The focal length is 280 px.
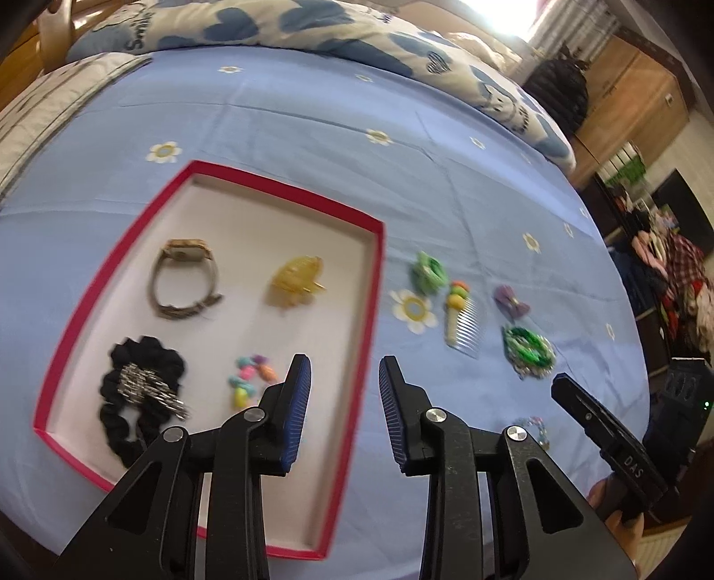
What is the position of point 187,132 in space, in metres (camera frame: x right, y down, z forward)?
(-0.207, -0.214, 0.274)

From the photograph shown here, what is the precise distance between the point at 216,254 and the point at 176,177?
93 mm

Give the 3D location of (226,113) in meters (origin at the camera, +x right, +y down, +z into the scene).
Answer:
(-0.174, -0.266, 0.313)

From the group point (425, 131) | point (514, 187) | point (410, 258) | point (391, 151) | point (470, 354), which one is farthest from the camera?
point (514, 187)

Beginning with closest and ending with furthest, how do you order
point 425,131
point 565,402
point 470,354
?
point 565,402 → point 470,354 → point 425,131

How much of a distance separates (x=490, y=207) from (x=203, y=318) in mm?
452

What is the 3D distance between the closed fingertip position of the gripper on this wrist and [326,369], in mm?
76

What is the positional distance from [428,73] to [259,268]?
79.2 cm

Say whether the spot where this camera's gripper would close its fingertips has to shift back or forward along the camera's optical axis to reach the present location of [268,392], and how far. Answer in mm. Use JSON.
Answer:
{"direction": "back", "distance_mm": 37}

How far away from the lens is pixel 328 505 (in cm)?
14.5

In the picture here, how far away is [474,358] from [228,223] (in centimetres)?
27.4

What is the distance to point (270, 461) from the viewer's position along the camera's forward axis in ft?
0.215

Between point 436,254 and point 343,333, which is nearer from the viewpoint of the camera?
point 343,333

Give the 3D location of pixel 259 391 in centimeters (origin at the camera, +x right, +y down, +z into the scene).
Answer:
(-5.9, 6.7, 17.6)

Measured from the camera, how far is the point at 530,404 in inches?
9.76

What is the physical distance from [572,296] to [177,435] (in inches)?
23.59

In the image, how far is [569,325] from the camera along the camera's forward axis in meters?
0.351

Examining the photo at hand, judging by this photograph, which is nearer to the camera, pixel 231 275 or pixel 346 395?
pixel 346 395

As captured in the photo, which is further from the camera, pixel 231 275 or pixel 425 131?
pixel 425 131

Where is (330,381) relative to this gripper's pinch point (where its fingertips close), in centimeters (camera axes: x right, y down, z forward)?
(-1.0, 3.0, 6.7)

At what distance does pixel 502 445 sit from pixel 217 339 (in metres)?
0.186

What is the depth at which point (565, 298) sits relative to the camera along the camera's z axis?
38.3cm

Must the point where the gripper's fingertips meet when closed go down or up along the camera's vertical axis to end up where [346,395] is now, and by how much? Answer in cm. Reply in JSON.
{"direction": "down", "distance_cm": 3.9}

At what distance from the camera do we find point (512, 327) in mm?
278

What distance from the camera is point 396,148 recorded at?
0.393 metres

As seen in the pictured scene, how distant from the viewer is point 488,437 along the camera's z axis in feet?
0.233

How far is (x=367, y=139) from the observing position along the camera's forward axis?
0.378 meters
